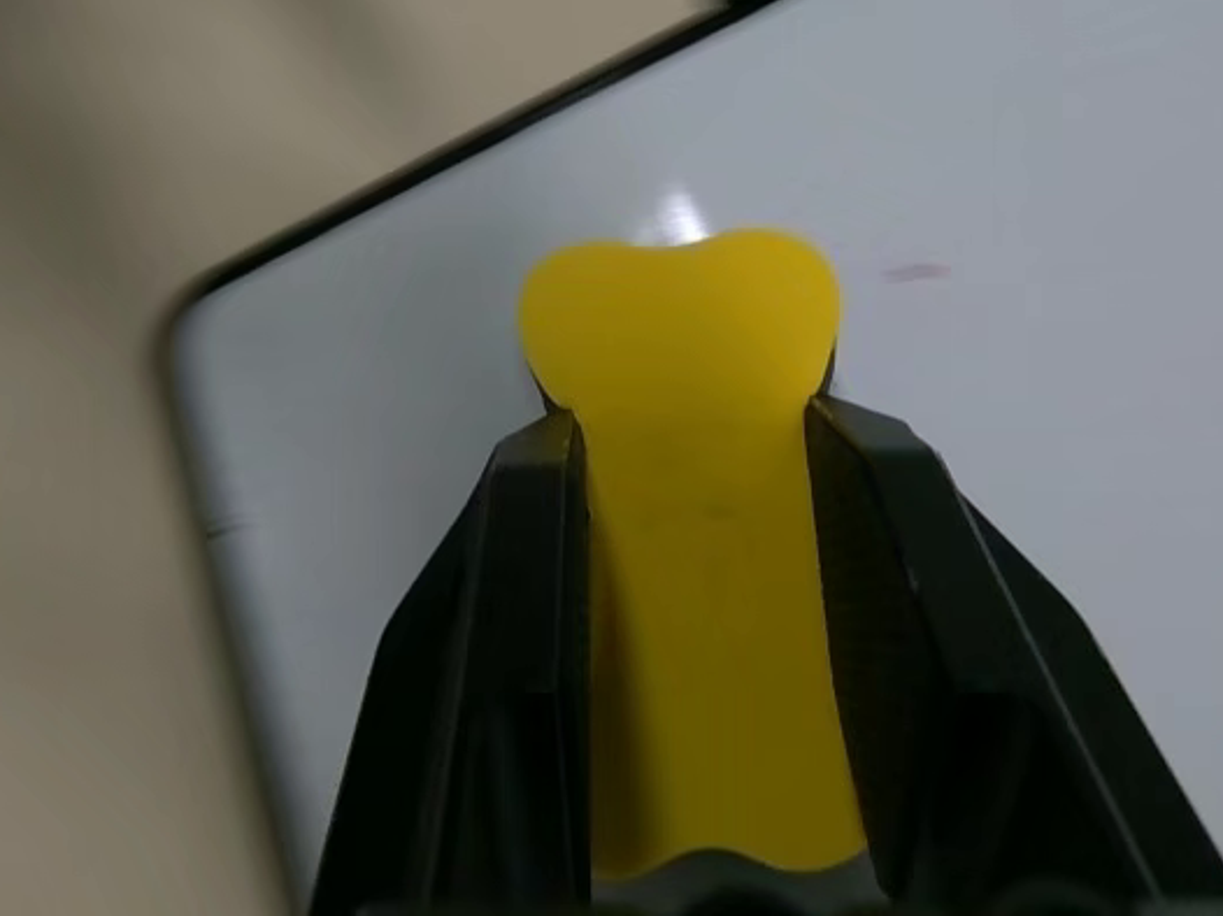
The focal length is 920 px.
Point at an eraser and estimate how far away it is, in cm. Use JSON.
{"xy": [691, 501], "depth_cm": 9.5}
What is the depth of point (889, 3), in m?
0.14
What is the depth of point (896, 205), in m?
0.13
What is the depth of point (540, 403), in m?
0.12
